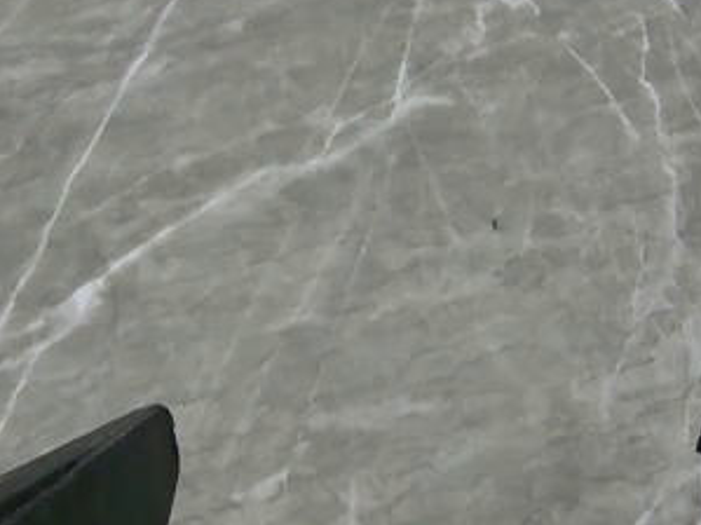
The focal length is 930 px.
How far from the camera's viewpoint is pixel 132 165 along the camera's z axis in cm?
36.7

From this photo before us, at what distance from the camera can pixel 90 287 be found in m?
0.33

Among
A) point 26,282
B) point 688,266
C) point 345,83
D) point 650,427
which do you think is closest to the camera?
point 650,427

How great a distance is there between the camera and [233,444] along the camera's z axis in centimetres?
28.1

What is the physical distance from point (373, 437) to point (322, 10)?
8.15 inches

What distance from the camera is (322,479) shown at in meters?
0.27

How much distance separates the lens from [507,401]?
0.884 ft

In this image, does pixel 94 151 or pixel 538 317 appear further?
pixel 94 151

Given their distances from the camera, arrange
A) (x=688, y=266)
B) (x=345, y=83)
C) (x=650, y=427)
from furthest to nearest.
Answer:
(x=345, y=83), (x=688, y=266), (x=650, y=427)

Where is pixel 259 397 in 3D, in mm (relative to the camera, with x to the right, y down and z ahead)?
(-28, 42, 289)

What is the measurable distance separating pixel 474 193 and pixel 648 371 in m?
0.09

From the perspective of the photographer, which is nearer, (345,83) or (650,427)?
(650,427)

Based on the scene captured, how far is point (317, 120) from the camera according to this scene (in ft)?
1.19

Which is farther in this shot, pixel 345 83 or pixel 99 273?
pixel 345 83

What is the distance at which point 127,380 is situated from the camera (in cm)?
30.4

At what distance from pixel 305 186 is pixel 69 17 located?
0.17 meters

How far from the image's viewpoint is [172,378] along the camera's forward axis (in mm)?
301

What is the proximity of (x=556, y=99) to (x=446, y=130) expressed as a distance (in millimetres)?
43

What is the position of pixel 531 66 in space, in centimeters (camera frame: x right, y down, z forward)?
(7.0, -7.6, 35.6)

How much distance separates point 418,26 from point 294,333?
15.3 cm

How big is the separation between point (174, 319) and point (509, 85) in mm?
152

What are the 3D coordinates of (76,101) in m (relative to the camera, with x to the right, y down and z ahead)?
(-0.111, -0.065, 0.398)

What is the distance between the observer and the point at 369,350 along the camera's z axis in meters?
0.29
